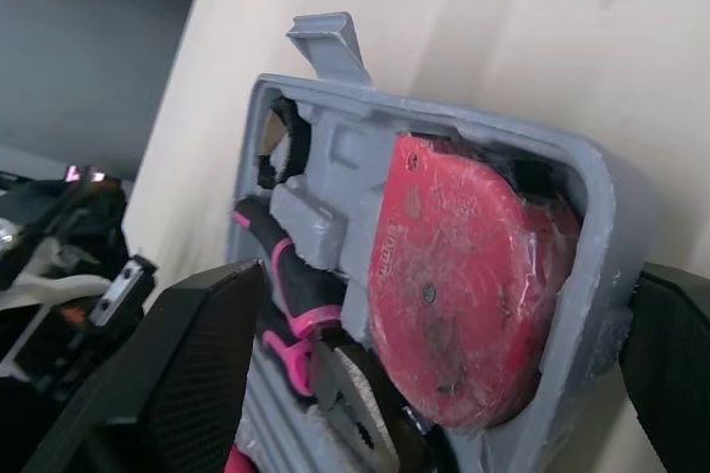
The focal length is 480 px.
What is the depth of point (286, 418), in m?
0.176
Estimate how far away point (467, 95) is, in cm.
14.7
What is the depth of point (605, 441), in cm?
9.4
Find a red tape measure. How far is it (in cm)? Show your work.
Pixel: (466, 286)
Edge pixels: (434, 421), (492, 169)
Size in the image = sqrt((492 - 434)^2 + (421 - 169)^2) = 259 px
Physical size: about 5.2 cm
Depth = focal length * physical size / size in the image = 480 * 5.2 / 259 = 9.6 cm
